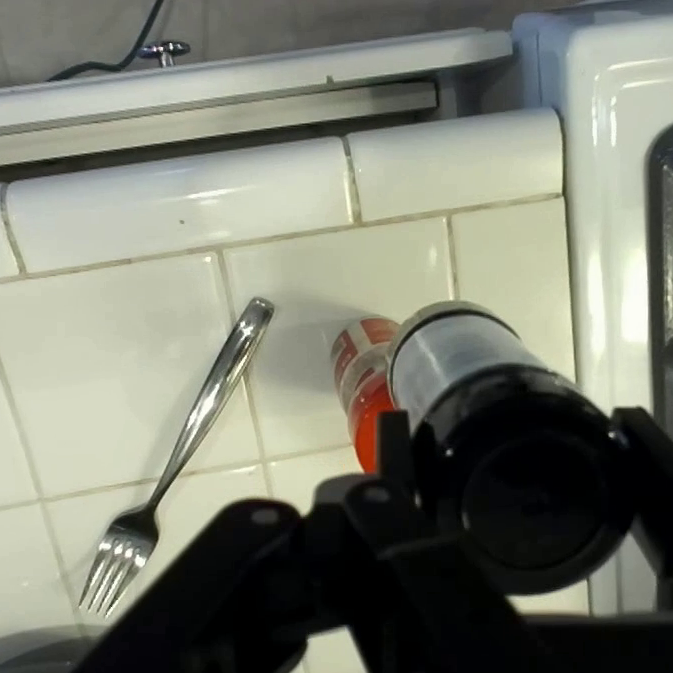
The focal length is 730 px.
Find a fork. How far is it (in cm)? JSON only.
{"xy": [197, 431], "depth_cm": 36.2}
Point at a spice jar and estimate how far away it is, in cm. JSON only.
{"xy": [452, 354], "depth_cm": 18.6}
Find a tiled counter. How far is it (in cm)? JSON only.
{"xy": [107, 371], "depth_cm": 35.4}
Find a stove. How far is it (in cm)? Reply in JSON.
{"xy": [607, 230], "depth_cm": 37.5}
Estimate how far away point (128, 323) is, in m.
0.35
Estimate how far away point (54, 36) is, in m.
1.12
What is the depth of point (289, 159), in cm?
34.2
